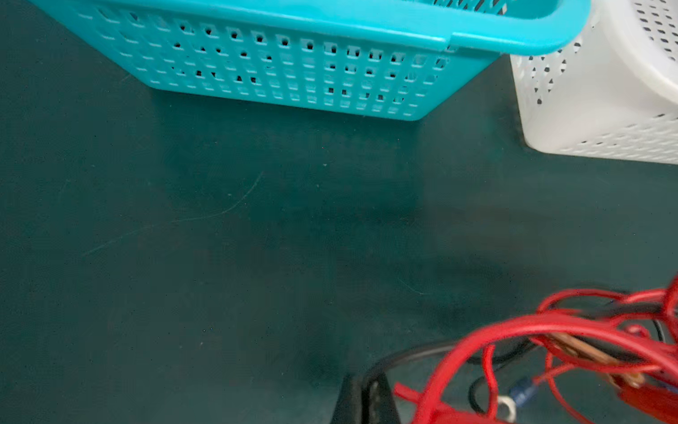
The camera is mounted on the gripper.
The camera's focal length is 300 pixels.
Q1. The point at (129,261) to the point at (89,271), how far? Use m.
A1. 0.020 meters

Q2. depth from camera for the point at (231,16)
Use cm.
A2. 10.7 centimeters

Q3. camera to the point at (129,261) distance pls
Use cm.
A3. 18.0 centimeters

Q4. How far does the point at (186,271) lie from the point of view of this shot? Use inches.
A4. 7.1 inches

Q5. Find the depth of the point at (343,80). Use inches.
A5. 6.6 inches

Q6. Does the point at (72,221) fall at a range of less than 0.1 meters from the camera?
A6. no

